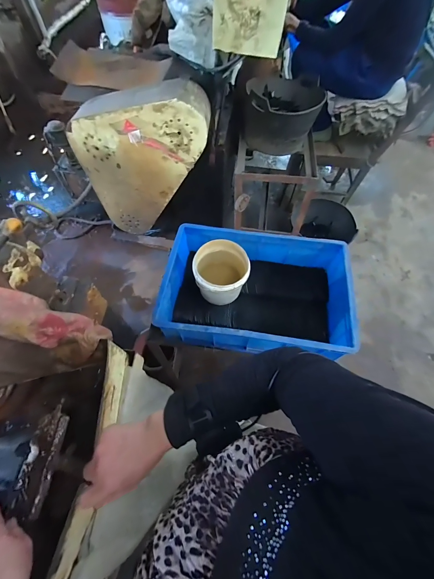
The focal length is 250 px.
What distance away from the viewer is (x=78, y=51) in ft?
3.62

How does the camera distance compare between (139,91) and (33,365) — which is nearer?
(33,365)

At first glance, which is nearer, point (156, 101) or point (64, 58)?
point (156, 101)

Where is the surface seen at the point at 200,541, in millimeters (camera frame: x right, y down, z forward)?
(-15, 232, 231)

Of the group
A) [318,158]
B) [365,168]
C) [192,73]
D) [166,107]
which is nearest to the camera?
[166,107]

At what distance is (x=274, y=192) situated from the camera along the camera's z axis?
198.7cm

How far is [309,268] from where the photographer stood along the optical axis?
0.87 m

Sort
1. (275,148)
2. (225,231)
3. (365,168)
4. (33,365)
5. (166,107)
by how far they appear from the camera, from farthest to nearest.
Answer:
1. (365,168)
2. (275,148)
3. (166,107)
4. (225,231)
5. (33,365)

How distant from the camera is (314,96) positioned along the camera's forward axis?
1.22m

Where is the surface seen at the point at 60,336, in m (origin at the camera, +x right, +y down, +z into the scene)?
(-0.342, 0.103, 0.549)

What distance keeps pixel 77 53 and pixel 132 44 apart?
0.31 m

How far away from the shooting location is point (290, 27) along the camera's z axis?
1.14 meters

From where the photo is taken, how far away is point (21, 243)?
0.66 meters

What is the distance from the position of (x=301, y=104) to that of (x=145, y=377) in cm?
145.6

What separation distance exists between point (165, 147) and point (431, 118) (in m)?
2.31

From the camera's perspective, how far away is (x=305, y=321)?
0.79 metres

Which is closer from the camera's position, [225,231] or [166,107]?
[225,231]

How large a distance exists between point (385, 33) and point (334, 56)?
231mm

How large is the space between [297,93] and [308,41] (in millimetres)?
233

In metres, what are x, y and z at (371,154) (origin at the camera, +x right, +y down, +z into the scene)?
(0.905, -0.791, 1.469)

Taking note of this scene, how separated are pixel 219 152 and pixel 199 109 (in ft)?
0.87

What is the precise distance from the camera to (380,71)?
1133 millimetres

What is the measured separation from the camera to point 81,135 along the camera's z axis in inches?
40.35
